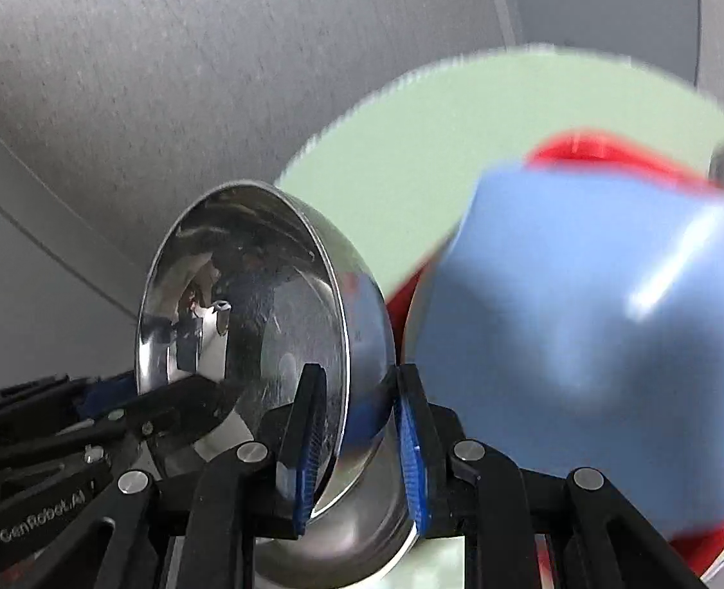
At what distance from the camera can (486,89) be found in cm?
40.6

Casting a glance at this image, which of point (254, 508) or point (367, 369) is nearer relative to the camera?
point (254, 508)

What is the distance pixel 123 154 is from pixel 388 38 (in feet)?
3.547

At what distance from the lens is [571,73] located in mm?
362

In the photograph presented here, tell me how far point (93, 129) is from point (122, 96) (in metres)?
0.161

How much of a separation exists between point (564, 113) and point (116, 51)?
1345 mm

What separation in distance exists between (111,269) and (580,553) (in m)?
1.605

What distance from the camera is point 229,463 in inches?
3.01

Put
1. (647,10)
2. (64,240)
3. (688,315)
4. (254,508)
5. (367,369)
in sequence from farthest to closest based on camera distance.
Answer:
(64,240) → (647,10) → (688,315) → (367,369) → (254,508)

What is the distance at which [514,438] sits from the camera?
0.576ft

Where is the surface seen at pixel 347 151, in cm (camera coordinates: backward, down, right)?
(-46.8, -17.3, -1.8)

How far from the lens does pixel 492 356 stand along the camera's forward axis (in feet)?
0.618

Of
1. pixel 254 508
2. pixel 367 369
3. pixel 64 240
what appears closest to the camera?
pixel 254 508

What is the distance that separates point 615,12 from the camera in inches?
36.33

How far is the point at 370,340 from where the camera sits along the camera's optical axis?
0.116 metres

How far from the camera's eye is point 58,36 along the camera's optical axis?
82.8cm

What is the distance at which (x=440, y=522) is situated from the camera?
0.068m

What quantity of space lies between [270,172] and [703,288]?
1532mm

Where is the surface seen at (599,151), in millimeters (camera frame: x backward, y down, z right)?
(-214, -90, 154)

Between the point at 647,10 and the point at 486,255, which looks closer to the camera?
the point at 486,255

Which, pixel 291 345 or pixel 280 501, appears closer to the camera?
pixel 280 501

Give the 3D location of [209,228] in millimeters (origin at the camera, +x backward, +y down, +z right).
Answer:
(-167, -29, -67)

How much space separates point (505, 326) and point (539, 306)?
0.021 meters
